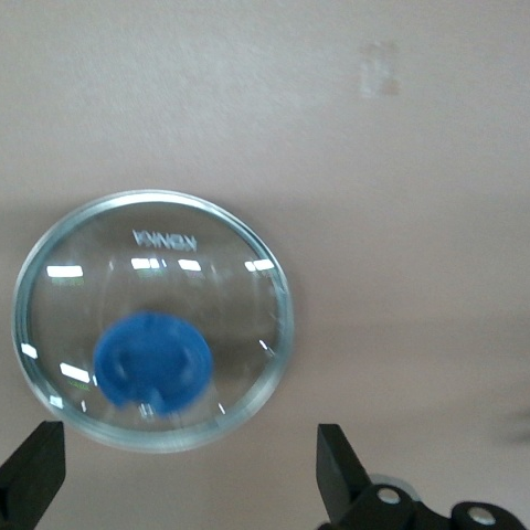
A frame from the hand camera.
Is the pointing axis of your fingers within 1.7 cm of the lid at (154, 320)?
no
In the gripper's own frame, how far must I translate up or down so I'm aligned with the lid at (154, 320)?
3.2 cm up
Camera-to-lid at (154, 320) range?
21.6 cm
